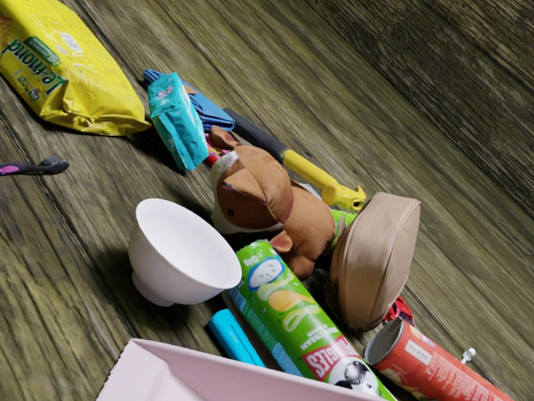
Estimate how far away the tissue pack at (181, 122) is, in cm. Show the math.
Edges: (156, 79), (197, 166)
Real span across the line of sight: about 12.7 cm
Apparent span = sqrt((197 - 156)^2 + (166 - 79)^2) = 96 px
Focal length: about 760 px
Depth = focal length * real span / apparent span = 760 * 12.7 / 96 = 100.5 cm
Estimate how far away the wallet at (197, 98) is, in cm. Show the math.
Edges: (145, 69), (228, 130)
Real span across the line of sight: about 16.0 cm
Apparent span = sqrt((228 - 145)^2 + (130 - 69)^2) = 103 px
Depth = focal length * real span / apparent span = 760 * 16.0 / 103 = 118.1 cm
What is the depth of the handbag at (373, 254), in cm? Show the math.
Edges: (390, 193), (354, 330)
Real span across the line of sight: about 18.4 cm
Apparent span = sqrt((390 - 354)^2 + (330 - 193)^2) = 142 px
Depth = focal length * real span / apparent span = 760 * 18.4 / 142 = 98.5 cm
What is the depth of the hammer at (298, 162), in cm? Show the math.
Edges: (223, 109), (366, 197)
Real span across the line of sight: about 26.0 cm
Apparent span = sqrt((366 - 223)^2 + (197 - 109)^2) = 168 px
Depth = focal length * real span / apparent span = 760 * 26.0 / 168 = 117.6 cm
